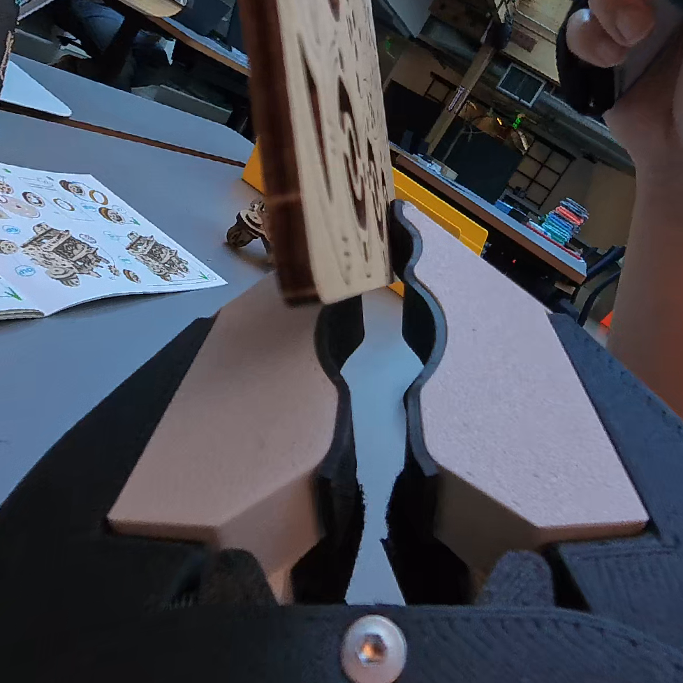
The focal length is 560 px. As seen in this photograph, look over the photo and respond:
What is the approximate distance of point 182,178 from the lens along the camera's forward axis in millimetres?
559

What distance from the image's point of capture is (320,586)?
0.727ft

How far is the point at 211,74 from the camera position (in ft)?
8.144

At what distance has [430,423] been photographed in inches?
3.06

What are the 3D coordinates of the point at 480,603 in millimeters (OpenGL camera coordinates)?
(15, -26, -60)

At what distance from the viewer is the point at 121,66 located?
236.0cm

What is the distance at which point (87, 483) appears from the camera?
0.075 m

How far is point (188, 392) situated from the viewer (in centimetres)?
8.6

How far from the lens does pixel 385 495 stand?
30.1 centimetres

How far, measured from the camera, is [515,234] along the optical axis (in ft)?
5.679
